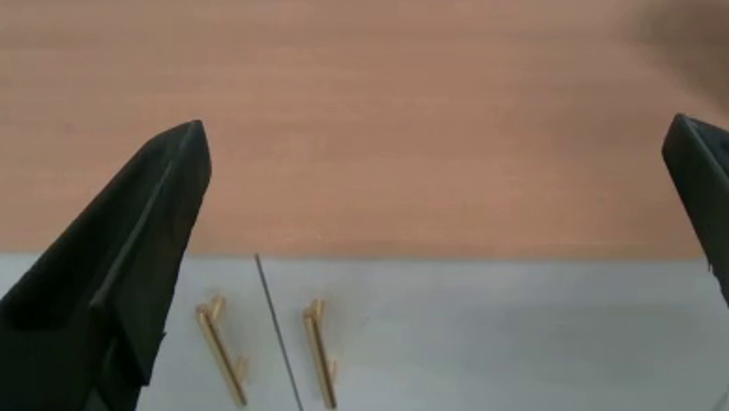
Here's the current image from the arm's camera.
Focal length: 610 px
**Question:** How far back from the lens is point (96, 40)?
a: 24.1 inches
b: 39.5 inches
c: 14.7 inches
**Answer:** a

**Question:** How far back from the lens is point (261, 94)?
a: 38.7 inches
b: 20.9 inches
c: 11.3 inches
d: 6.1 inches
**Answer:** b

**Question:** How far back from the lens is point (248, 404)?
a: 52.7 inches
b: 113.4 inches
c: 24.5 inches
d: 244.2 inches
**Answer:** c

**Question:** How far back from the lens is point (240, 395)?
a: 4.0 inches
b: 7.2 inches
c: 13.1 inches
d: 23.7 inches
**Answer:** d

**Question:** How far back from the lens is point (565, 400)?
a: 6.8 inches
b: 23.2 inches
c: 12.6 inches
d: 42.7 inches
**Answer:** b

